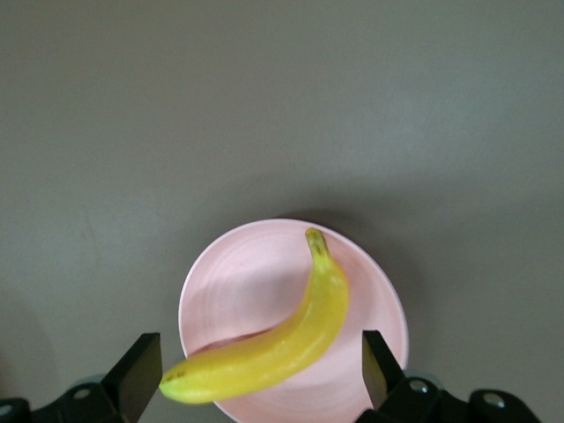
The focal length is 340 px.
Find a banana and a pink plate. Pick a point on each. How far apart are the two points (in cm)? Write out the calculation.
Banana: at (251, 365), depth ≈ 27.7 cm
Pink plate: at (245, 282), depth ≈ 31.1 cm
Gap across the image ≈ 6.2 cm
Depth gap = 31.1 - 27.7 = 3.4 cm
Distance = sqrt(gap across the image^2 + depth gap^2) = sqrt(6.2^2 + 3.4^2) = 7.1 cm
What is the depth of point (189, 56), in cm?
30.9
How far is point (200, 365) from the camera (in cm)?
29.0
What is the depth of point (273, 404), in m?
0.313
